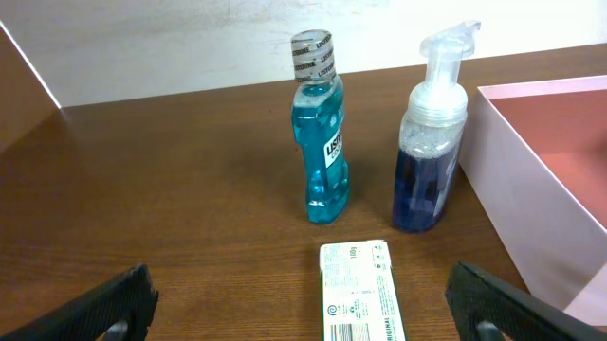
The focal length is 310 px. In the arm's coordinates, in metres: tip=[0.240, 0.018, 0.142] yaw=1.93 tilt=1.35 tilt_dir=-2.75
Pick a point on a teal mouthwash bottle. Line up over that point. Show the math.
Teal mouthwash bottle: at (317, 113)
Spot straight below the gripper: below the image
Gap right in the image ≈ 0.005 m
Gap up in the image ≈ 0.159 m
Image right, in the arm's axes = (cos(yaw), sin(yaw)) = (cos(1.93), sin(1.93)) = (-0.352, 0.936)
Image up, in the arm's axes = (-sin(yaw), cos(yaw)) = (-0.936, -0.352)
Move = gap right · image right + gap up · image up = 0.005 · (-0.352, 0.936) + 0.159 · (-0.936, -0.352) = (-0.151, -0.051) m
Goal = tip + move = (0.240, 0.018) + (-0.151, -0.051) = (0.089, -0.033) m
Distance to move = √((-0.151)² + (-0.051)²) = 0.159 m
Lined up before the move (within 0.02 m)? 0.159 ≥ 0.02, so no
